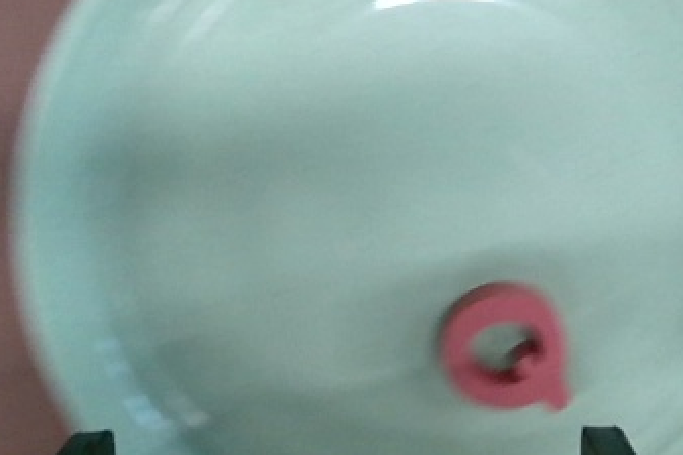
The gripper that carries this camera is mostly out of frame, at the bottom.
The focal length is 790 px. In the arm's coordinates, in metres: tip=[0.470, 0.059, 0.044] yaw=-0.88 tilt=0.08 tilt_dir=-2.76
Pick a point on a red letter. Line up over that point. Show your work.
Red letter: at (509, 350)
Where the gripper would land: (362, 351)
Offset right in the picture ≈ 0.038 m
Offset up in the picture ≈ 0.001 m
Picture right, in the arm's axes = (cos(yaw), sin(yaw)) = (cos(-0.88), sin(-0.88)) = (0.637, -0.771)
Picture up, in the arm's axes = (-sin(yaw), cos(yaw)) = (0.771, 0.637)
Move = offset right × picture right + offset up × picture up = 0.038 × (0.637, -0.771) + 0.001 × (0.771, 0.637) = (0.025, -0.029) m
Target = tip + move = (0.470, 0.059) + (0.025, -0.029) = (0.495, 0.030) m
Distance to move = √(0.025² + (-0.029)²) = 0.038 m
Lined up to begin with (within 0.02 m)? 0.038 ≥ 0.02, so no
